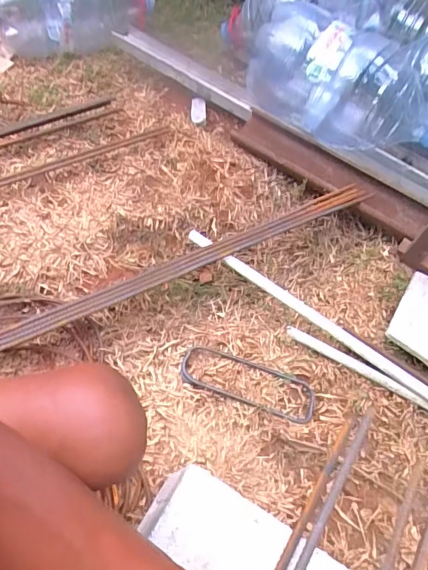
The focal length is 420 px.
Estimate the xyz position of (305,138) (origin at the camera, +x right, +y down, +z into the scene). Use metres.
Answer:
(0.237, -0.379, 1.100)

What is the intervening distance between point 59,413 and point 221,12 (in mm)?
2070

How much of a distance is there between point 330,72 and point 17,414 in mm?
935

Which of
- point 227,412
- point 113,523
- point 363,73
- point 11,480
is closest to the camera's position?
point 11,480

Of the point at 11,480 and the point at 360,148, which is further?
the point at 360,148

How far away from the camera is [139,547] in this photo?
0.309m

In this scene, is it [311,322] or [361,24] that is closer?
[311,322]

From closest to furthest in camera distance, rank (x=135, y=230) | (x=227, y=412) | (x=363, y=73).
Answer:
(x=227, y=412), (x=363, y=73), (x=135, y=230)

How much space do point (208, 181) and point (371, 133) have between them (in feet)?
1.426

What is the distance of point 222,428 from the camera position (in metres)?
0.745

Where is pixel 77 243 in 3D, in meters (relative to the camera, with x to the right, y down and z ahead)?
(-0.308, -0.095, 0.959)

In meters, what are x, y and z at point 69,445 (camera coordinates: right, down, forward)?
(-0.109, 0.121, 0.321)

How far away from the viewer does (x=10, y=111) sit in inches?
51.87

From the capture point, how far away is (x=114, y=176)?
109.3cm

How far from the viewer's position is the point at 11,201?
100.2cm

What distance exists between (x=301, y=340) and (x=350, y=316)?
139mm

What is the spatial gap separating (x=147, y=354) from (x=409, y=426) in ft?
1.674

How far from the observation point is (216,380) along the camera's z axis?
0.800 m

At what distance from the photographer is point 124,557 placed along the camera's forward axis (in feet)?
0.967

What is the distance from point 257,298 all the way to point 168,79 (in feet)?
2.847

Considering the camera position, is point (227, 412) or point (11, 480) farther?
point (227, 412)

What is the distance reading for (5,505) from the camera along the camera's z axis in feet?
0.848

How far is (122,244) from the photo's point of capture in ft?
3.252
